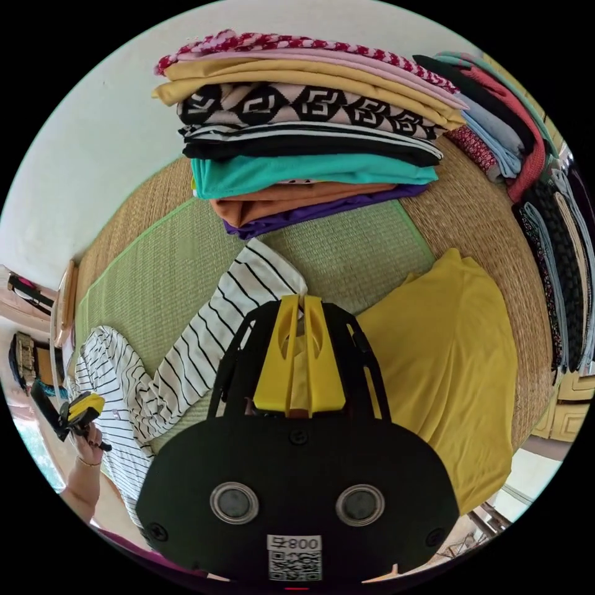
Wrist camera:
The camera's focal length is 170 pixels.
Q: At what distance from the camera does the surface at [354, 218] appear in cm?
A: 25 cm from the camera.
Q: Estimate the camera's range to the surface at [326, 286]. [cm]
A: The surface at [326, 286] sits about 24 cm away.
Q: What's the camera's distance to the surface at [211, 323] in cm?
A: Somewhere near 24 cm.
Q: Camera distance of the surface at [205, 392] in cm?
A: I'd estimate 22 cm.
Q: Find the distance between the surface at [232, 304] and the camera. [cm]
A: 24 cm, roughly.
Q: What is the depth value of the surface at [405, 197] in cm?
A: It's 24 cm away.
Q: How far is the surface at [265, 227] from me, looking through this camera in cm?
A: 26 cm.
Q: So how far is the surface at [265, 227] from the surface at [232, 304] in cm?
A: Looks like 13 cm.
